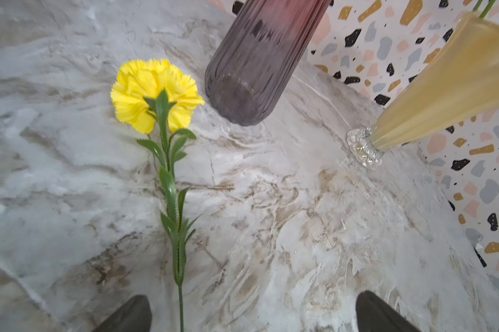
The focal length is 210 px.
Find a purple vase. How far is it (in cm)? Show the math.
Pixel: (257, 56)
Endpoints: (232, 24), (298, 60)
Apparent size = √((298 − 232)² + (60 − 24)²) = 75 px
Real size ≈ 8.1 cm
Distance from the camera = focal length × real size ÷ apparent size = 210 × 8.1 ÷ 75 = 22.7 cm
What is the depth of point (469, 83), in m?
0.280
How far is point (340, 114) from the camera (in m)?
0.476
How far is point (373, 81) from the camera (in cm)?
63.6
